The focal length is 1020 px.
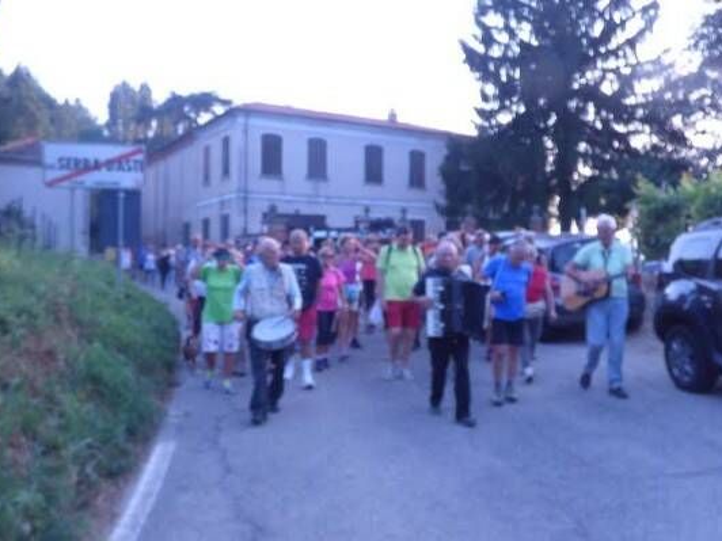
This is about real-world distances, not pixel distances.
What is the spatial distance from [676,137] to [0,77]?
25.2 m

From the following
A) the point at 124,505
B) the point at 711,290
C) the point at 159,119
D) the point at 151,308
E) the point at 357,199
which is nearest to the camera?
the point at 124,505

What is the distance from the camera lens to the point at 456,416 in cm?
940

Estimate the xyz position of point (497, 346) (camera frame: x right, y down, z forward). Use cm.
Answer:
(136, 76, 1018)

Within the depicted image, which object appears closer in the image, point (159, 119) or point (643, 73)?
point (643, 73)

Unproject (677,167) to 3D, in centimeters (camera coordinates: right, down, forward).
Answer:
(1236, -402, 3958)

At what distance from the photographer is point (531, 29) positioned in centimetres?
3993

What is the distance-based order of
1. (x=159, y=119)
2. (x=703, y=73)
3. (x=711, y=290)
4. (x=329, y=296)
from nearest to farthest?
(x=711, y=290) < (x=329, y=296) < (x=703, y=73) < (x=159, y=119)

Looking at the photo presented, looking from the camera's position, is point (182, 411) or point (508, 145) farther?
point (508, 145)

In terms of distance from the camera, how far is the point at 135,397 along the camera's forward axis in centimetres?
927

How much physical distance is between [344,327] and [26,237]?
514 centimetres

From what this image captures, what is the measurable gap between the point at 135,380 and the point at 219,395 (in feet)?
5.96

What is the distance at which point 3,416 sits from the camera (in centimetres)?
686

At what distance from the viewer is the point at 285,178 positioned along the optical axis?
44248mm

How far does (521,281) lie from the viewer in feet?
33.8

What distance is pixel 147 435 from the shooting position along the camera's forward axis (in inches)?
358

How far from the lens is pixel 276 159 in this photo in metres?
44.0

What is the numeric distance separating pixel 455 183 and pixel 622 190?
7.68 m

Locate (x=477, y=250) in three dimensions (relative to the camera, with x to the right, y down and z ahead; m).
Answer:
(1.75, -0.31, 15.31)

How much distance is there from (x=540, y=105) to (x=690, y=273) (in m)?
29.9

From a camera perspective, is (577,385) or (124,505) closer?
(124,505)

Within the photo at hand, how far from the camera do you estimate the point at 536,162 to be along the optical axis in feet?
131

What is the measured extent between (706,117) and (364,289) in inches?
948
